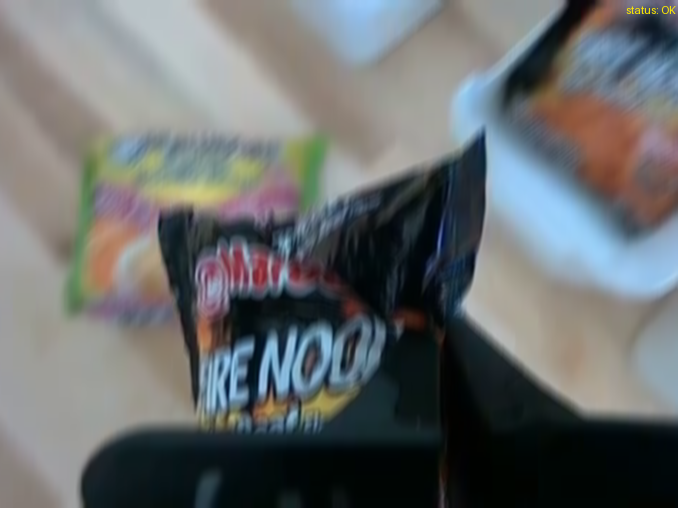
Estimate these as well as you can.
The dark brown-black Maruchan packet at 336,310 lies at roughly one hundred twenty-one millimetres from the camera.
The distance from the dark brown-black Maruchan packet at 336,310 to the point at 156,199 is one hundred eighty-three millimetres.
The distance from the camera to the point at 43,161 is three hundred eighteen millimetres.
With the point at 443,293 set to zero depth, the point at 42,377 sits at two hundred three millimetres.
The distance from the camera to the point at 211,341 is one hundred fifty-one millimetres.
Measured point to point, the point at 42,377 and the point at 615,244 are three hundred sixty-seven millimetres apart.
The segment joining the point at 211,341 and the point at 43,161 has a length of two hundred thirty-nine millimetres.
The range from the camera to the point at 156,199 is two hundred sixty-eight millimetres.
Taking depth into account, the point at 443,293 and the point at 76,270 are two hundred forty-three millimetres apart.
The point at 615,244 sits two hundred eighty-two millimetres from the camera.
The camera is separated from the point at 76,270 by two hundred seventy-four millimetres.
